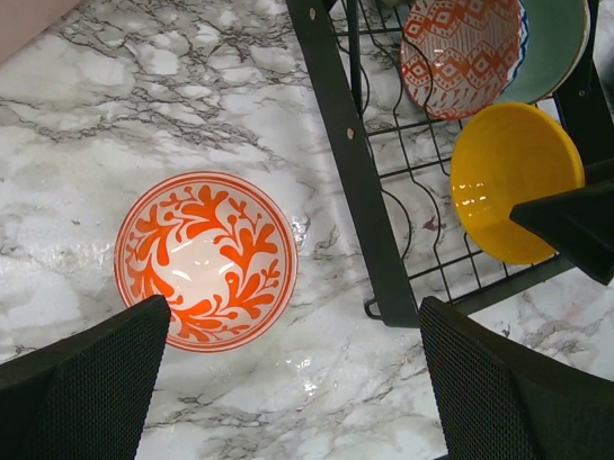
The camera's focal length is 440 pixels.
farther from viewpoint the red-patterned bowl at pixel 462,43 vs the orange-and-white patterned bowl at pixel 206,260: the red-patterned bowl
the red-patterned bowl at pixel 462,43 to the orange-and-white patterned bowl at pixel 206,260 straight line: 11.8 in
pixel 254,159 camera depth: 14.2 in
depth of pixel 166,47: 13.7 in
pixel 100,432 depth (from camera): 3.9 in
